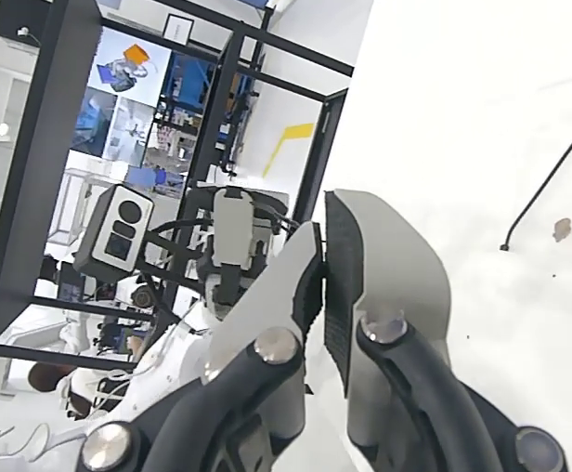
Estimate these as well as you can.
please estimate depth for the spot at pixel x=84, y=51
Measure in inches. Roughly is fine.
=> Maybe 41 inches.
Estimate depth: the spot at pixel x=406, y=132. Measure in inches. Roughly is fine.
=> The depth is 17 inches.
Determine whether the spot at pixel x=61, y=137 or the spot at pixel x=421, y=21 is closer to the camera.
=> The spot at pixel x=421, y=21 sits closer.
